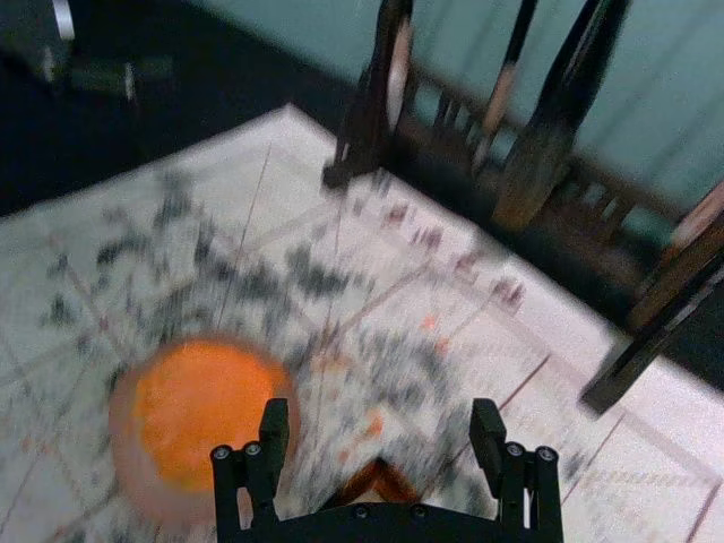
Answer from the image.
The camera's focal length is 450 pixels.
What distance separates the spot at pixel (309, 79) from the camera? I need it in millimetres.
I'd say 502 millimetres.
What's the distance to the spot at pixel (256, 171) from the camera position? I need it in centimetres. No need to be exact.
39 centimetres from the camera.
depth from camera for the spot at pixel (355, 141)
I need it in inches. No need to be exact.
Somewhere near 14 inches.
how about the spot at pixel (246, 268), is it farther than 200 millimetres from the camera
yep
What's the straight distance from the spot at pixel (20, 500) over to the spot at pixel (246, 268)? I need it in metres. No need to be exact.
That's roughly 0.17 metres.
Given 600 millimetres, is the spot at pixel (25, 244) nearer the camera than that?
yep
